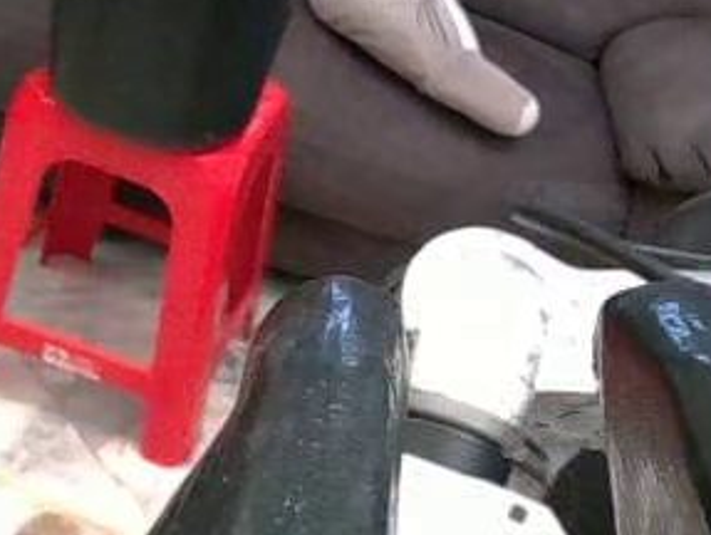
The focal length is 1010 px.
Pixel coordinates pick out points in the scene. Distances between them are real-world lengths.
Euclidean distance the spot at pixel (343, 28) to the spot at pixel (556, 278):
42.1 inches
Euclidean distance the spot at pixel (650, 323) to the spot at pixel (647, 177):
48.6 inches
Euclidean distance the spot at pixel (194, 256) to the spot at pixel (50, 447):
10.9 inches
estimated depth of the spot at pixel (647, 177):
49.6 inches
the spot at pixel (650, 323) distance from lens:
3.2 inches
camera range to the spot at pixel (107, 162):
43.2 inches
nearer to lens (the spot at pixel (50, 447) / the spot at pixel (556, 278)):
The spot at pixel (556, 278)
